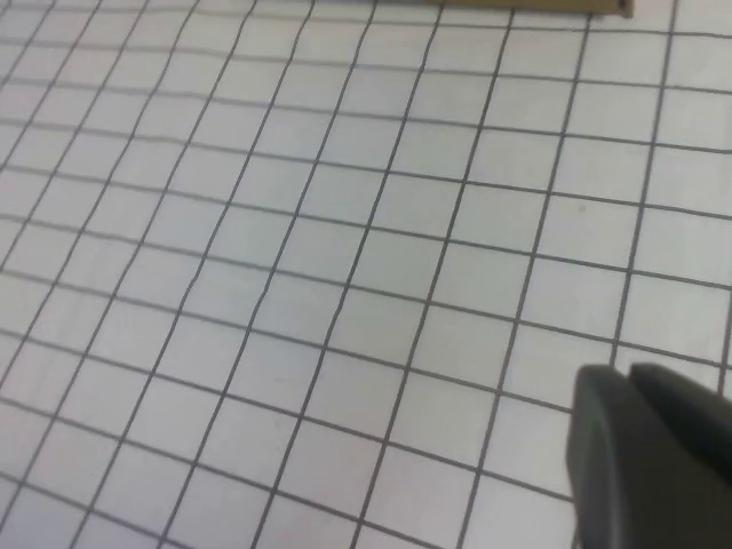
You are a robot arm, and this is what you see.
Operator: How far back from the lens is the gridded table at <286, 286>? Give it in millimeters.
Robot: 403 mm
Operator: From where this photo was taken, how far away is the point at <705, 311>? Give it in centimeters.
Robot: 33.6 cm
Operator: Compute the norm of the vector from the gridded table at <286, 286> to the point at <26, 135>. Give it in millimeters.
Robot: 259 mm
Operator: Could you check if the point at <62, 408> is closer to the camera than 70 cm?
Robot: yes
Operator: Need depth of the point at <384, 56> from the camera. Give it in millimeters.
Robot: 458 mm
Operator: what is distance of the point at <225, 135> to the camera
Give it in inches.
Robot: 18.3 in
